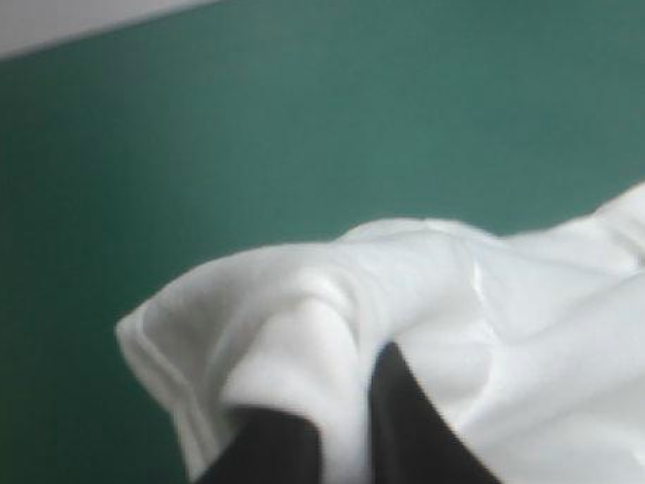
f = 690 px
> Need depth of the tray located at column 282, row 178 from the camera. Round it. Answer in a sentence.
This photo doesn't show any tray.
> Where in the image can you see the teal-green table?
column 323, row 117
